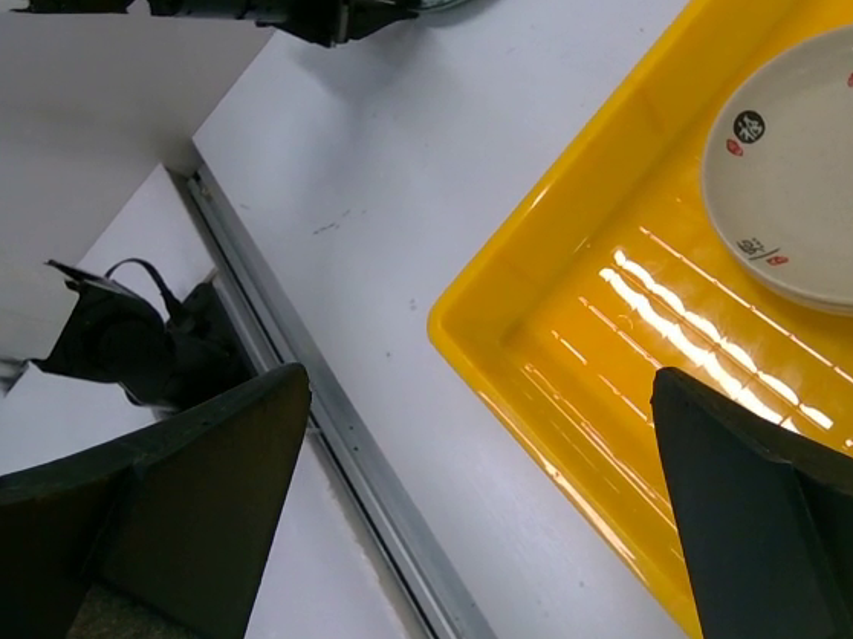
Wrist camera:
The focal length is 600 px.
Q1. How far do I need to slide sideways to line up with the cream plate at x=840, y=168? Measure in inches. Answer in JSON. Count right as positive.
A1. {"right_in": 7.1}

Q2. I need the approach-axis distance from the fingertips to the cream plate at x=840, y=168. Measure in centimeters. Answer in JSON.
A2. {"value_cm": 17.1}

